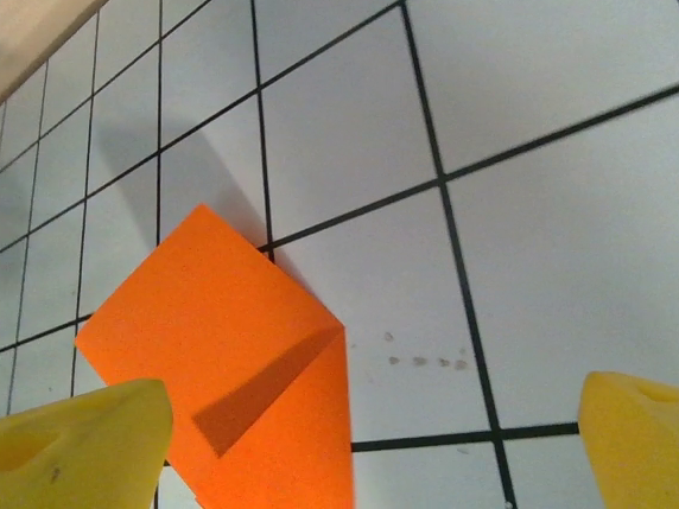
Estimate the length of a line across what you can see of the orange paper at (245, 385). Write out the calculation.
Real span ≈ 9.6 cm
Edge pixels: (170, 461), (323, 308)
Span in pixels = sqrt((323 - 170)^2 + (461 - 308)^2) = 216 px
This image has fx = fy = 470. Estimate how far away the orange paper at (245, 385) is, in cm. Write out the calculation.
Distance from the camera = focal length * real span / span in pixels = 470 * 9.6 / 216 = 20.9 cm
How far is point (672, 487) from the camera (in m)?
0.066
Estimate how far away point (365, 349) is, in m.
0.202
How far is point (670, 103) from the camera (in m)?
0.155
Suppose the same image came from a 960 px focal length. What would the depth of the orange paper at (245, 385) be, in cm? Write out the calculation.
Distance from the camera = focal length * real span / span in pixels = 960 * 9.6 / 216 = 42.7 cm
